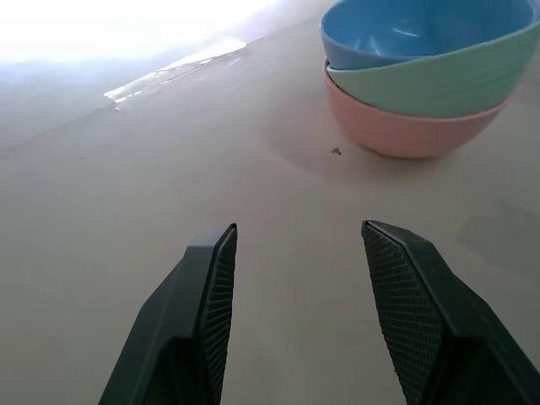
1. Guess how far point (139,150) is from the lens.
Approximately 27.7 cm.
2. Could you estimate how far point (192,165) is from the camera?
Approximately 26.0 cm.
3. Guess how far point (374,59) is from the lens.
Approximately 18.7 cm.
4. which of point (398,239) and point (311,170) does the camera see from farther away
Point (311,170).
